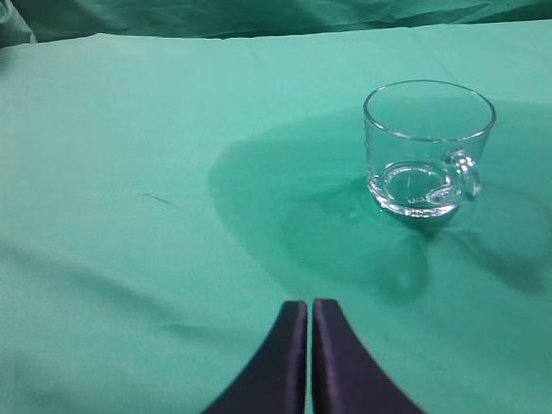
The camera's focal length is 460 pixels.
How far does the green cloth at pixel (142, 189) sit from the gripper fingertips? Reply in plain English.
roughly 29.9 centimetres
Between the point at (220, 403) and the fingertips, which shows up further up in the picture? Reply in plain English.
The fingertips are further up in the picture.
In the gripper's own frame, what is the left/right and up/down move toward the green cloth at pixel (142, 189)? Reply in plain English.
Move 13.6 centimetres left and 4.4 centimetres down.
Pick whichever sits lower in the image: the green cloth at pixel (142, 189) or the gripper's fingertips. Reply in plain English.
The gripper's fingertips are lower in the image.
